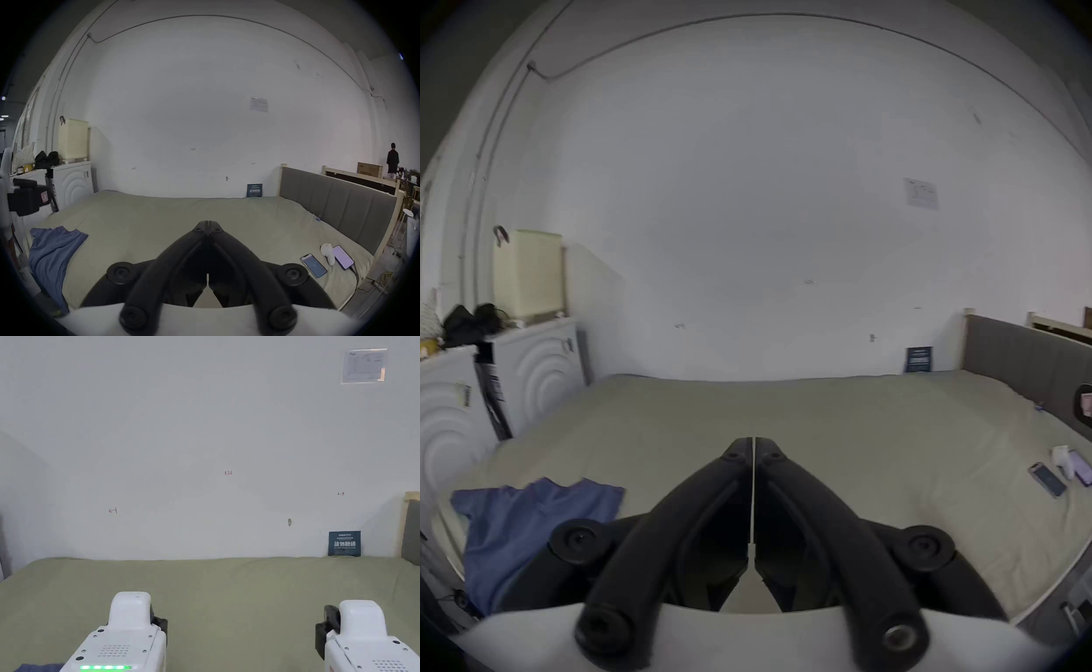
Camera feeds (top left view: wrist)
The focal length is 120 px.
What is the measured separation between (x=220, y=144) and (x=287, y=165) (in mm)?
827

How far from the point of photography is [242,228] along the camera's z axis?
646mm

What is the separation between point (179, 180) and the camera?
3.928 ft

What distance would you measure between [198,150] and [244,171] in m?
0.504

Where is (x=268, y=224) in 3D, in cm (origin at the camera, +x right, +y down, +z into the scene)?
(35.7, 34.5, 65.6)

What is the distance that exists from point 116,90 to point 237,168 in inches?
67.44

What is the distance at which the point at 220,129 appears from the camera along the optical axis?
3.830 ft

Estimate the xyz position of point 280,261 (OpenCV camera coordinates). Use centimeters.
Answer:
(29.6, 38.8, 37.1)

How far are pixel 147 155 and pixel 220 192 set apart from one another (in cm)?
82.5

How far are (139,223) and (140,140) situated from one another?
2.774 feet

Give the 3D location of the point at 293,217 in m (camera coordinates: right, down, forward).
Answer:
(0.560, 0.329, 0.672)

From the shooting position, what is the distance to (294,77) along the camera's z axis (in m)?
1.116

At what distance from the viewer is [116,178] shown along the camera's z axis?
1.157 meters

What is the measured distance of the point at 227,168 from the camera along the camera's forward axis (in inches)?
47.84

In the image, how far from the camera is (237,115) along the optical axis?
1.158m

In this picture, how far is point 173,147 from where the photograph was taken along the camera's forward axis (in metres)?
1.161

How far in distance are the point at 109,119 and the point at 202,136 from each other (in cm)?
114.0

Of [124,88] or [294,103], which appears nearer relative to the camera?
[124,88]

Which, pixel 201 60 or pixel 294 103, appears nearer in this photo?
pixel 201 60

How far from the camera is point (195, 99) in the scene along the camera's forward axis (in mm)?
1114

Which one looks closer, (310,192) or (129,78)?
(310,192)
